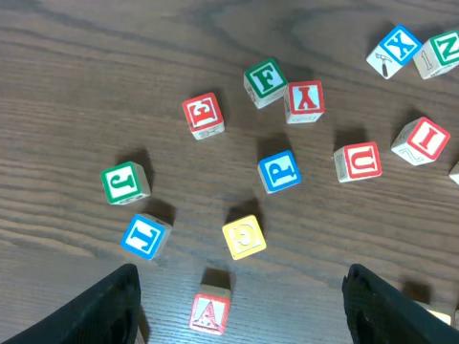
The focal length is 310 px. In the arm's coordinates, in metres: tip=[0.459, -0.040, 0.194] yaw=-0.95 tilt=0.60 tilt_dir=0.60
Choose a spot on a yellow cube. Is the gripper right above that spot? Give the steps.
Yellow cube: at (242, 232)
Where the gripper would land: (233, 241)
Gap right in the image ≈ 0.007 m
Gap up in the image ≈ 0.007 m
Image right, in the arm's axes = (cos(yaw), sin(yaw)) = (cos(-0.95), sin(-0.95)) = (0.582, -0.813)
Image up, in the arm's axes = (-sin(yaw), cos(yaw)) = (0.813, 0.582)
Move = gap right · image right + gap up · image up = 0.007 · (0.582, -0.813) + 0.007 · (0.813, 0.582) = (0.010, -0.002) m
Target = tip + move = (0.459, -0.040) + (0.010, -0.002) = (0.469, -0.042) m
Distance to move = √(0.010² + (-0.002)²) = 0.010 m
Lined up (within 0.02 m)? 0.010 < 0.02, so yes
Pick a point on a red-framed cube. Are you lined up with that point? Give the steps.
Red-framed cube: at (202, 109)
Where the gripper would land: (233, 241)
Gap right in the image ≈ -0.029 m
Gap up in the image ≈ 0.114 m
Image right, in the arm's axes = (cos(yaw), sin(yaw)) = (cos(-0.95), sin(-0.95)) = (0.582, -0.813)
Image up, in the arm's axes = (-sin(yaw), cos(yaw)) = (0.813, 0.582)
Move = gap right · image right + gap up · image up = -0.029 · (0.582, -0.813) + 0.114 · (0.813, 0.582) = (0.076, 0.090) m
Target = tip + move = (0.459, -0.040) + (0.076, 0.090) = (0.535, 0.050) m
Distance to move = √(0.076² + 0.090²) = 0.118 m
Lined up (within 0.02 m)? 0.118 ≥ 0.02, so no
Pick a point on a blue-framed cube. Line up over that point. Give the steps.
Blue-framed cube: at (278, 168)
Where the gripper would land: (233, 241)
Gap right in the image ≈ 0.038 m
Gap up in the image ≈ 0.062 m
Image right, in the arm's axes = (cos(yaw), sin(yaw)) = (cos(-0.95), sin(-0.95)) = (0.582, -0.813)
Image up, in the arm's axes = (-sin(yaw), cos(yaw)) = (0.813, 0.582)
Move = gap right · image right + gap up · image up = 0.038 · (0.582, -0.813) + 0.062 · (0.813, 0.582) = (0.073, 0.005) m
Target = tip + move = (0.459, -0.040) + (0.073, 0.005) = (0.532, -0.035) m
Distance to move = √(0.073² + 0.005²) = 0.073 m
Lined up before moving (within 0.02 m)? 0.073 ≥ 0.02, so no
